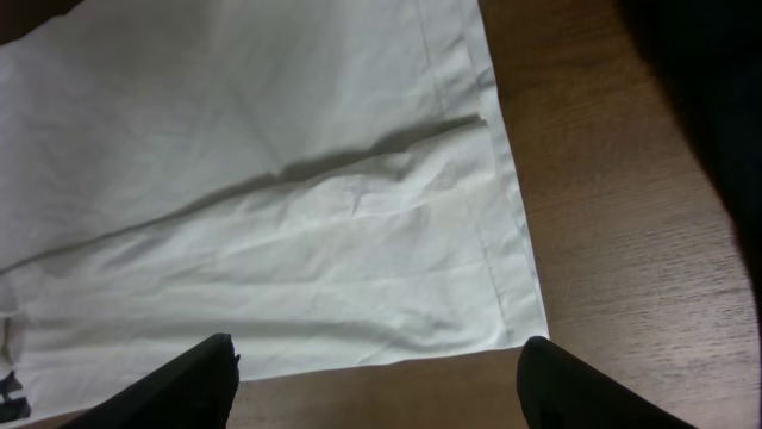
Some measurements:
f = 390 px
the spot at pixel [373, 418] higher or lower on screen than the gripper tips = lower
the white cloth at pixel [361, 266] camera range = 27.6 centimetres
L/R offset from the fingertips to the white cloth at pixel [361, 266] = left by 1.2 centimetres
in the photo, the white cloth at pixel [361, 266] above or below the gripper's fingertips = above
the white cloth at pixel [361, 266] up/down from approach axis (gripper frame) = down by 7.7 centimetres
